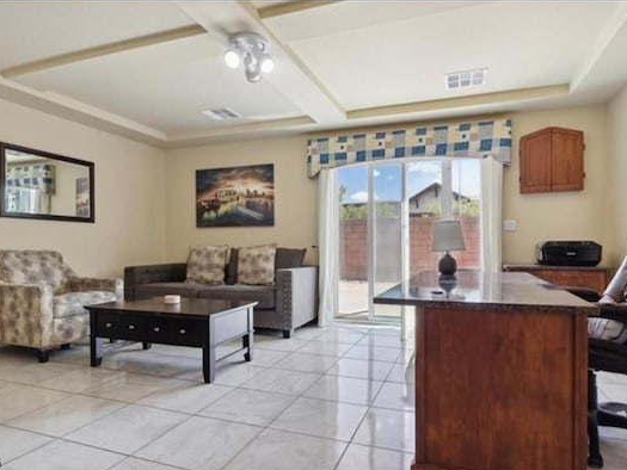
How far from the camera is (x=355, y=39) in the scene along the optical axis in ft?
8.87

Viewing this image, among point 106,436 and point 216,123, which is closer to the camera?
point 106,436

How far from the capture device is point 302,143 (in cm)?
487

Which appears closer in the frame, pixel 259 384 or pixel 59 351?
pixel 259 384

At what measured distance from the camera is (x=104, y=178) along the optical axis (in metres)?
4.68

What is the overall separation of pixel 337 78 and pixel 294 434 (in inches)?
105

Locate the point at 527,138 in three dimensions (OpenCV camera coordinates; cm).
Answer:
(209, -94, 394)

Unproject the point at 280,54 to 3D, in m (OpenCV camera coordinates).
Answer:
(-0.22, -1.20, 2.69)

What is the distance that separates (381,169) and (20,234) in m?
3.66

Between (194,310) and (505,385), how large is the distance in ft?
7.05

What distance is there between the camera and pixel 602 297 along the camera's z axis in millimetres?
2134

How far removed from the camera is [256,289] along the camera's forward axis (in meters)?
4.09

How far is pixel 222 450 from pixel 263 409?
454mm

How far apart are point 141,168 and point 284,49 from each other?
129 inches

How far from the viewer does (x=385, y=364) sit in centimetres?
311

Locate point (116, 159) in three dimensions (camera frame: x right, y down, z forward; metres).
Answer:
(-2.33, -0.90, 4.84)

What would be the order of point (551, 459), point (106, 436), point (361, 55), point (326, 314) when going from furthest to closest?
point (326, 314) → point (361, 55) → point (106, 436) → point (551, 459)

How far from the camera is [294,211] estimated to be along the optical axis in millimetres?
4916

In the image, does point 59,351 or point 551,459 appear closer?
point 551,459

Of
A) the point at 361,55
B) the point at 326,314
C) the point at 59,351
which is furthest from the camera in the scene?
the point at 326,314

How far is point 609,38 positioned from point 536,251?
1912 millimetres

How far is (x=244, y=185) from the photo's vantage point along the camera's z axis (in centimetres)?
514

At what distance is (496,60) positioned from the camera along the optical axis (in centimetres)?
297
